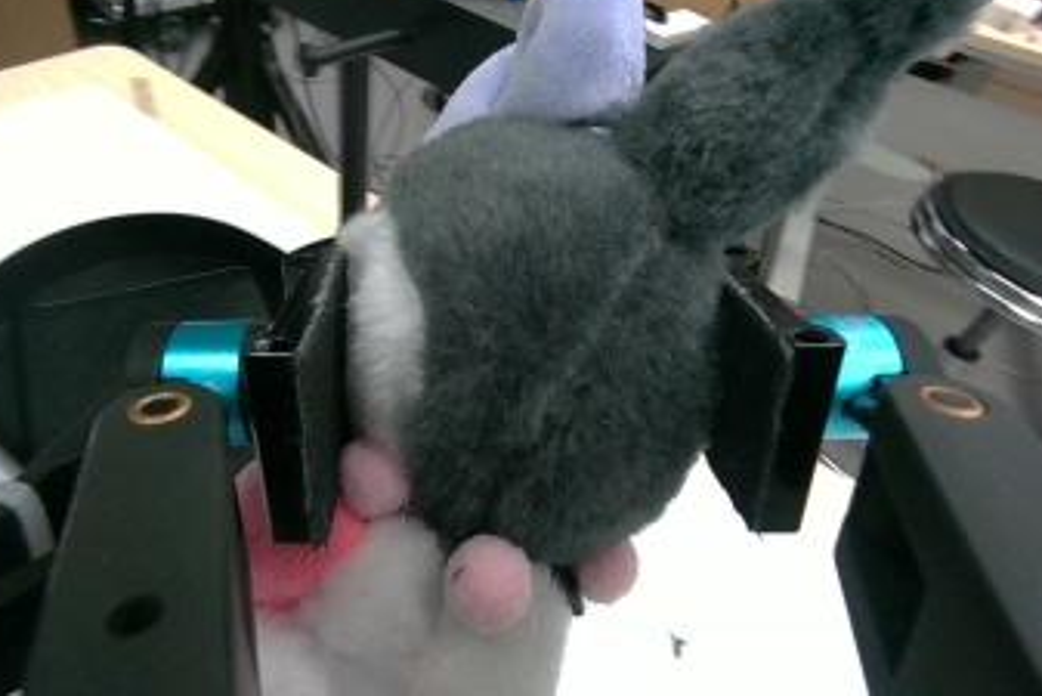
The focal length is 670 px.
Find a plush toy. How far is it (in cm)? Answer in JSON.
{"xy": [536, 264], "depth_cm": 8.4}
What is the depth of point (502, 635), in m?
0.092
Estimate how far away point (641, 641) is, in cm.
26.2
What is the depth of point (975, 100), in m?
1.354
